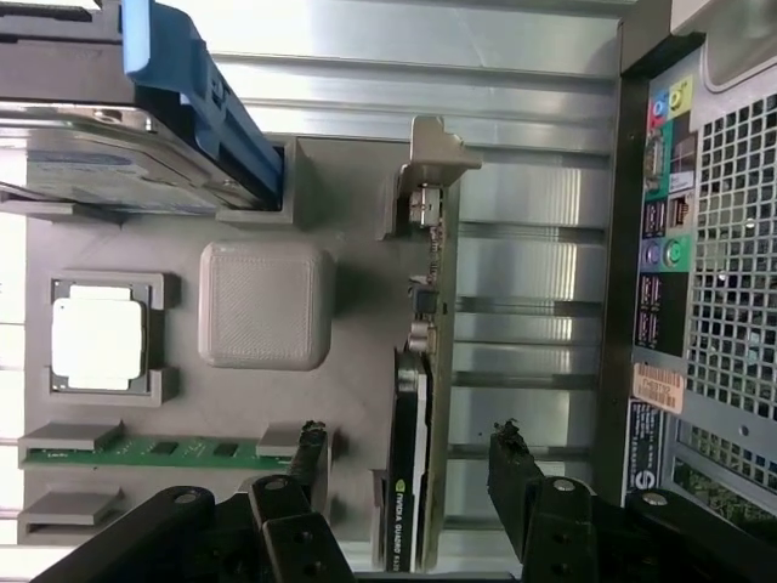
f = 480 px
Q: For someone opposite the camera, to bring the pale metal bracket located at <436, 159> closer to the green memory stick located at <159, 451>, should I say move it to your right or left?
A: right
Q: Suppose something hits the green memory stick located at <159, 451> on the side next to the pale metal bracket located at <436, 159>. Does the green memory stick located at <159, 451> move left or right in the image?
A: left
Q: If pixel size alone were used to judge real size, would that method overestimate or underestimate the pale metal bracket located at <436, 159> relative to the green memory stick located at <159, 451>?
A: overestimate
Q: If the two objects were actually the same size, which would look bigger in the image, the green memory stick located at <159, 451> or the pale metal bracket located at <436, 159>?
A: the pale metal bracket
